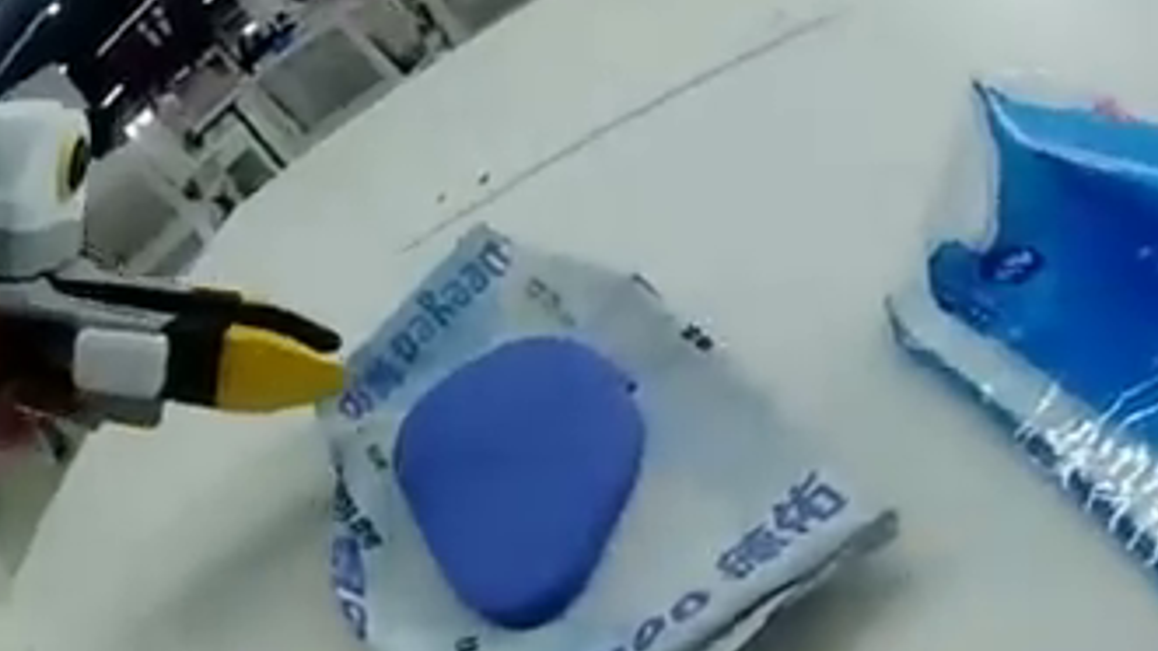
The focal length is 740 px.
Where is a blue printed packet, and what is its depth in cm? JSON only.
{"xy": [743, 519], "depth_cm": 15.3}
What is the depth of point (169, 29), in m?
2.807
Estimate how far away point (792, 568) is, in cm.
13.0
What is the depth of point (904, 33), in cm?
28.8
